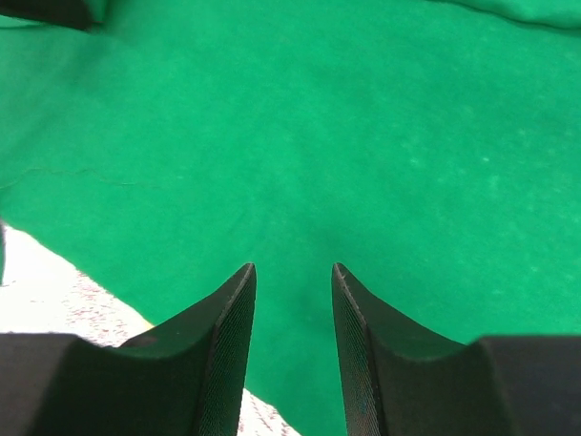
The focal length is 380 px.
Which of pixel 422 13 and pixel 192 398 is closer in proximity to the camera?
pixel 192 398

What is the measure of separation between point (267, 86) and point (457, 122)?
0.115 meters

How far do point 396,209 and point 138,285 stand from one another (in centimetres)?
17.5

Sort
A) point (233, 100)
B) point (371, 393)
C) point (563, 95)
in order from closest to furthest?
point (371, 393) → point (563, 95) → point (233, 100)

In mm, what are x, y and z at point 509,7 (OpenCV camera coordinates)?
(113, -109, 191)

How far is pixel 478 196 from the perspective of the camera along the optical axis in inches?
7.65

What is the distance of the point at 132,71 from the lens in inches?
10.61

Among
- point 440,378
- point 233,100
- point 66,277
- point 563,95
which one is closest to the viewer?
point 440,378

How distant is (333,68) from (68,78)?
0.206 m

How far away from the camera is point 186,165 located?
0.250 meters

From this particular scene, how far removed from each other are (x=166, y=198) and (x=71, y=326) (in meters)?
0.121

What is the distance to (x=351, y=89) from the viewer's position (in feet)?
0.721

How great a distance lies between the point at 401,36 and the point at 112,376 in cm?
22.6

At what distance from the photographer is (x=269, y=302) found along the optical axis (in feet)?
0.736

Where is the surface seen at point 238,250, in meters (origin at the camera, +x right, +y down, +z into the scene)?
(-0.032, 0.020, 0.233)

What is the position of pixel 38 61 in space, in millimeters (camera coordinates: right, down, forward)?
(-200, -124, 299)

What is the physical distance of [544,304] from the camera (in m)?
0.181

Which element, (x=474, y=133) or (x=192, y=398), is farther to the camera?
(x=474, y=133)

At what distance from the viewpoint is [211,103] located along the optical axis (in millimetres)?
248

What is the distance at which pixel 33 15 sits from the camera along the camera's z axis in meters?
0.210

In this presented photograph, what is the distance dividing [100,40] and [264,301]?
22.9 cm

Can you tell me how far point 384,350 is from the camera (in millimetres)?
65

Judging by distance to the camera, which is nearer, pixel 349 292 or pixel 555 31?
pixel 349 292
